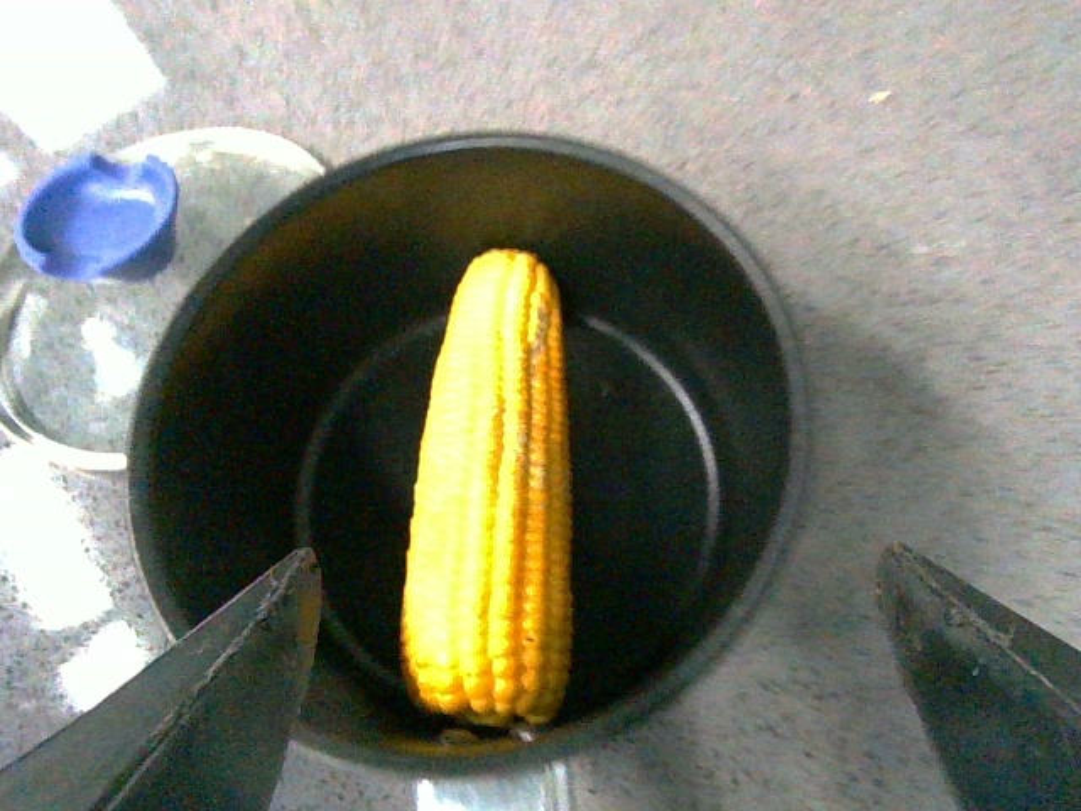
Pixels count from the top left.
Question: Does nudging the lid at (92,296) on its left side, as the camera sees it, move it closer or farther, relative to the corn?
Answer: closer

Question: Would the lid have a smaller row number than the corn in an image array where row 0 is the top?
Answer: yes

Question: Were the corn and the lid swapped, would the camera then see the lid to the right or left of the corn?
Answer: right

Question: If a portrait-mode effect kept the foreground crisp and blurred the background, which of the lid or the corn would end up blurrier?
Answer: the lid

